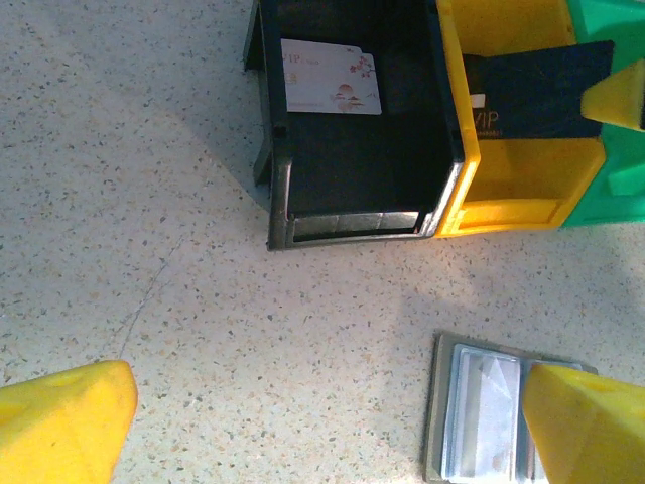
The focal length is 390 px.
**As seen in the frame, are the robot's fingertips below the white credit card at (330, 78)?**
Yes.

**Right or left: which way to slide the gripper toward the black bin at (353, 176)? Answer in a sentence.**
To grasp the black bin at (353, 176), the jaws have to slide right.

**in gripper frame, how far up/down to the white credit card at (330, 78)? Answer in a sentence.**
In the end effector's frame, the vertical correction needed to align with the white credit card at (330, 78) is 4.7 centimetres up.

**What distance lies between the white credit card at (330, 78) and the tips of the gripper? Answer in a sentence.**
The distance from the fingertips to the white credit card at (330, 78) is 26.8 centimetres.

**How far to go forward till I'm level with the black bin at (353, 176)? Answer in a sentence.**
The approach depth from the fingertips to the black bin at (353, 176) is about 22.2 centimetres.

